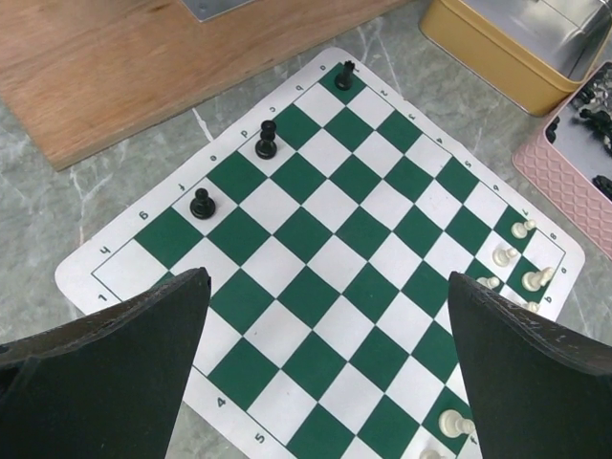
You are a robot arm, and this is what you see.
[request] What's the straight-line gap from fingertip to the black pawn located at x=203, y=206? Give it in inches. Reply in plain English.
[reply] The gap between the jaw tips and the black pawn located at x=203, y=206 is about 8.0 inches.
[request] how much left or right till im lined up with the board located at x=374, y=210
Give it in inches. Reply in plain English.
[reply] The TCP must translate sideways to align with the board located at x=374, y=210, by 1.2 inches right.
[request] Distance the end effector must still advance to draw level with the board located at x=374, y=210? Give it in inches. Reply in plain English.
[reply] Moving straight along its axis, the tool tip reaches the level of the board located at x=374, y=210 after 6.6 inches.
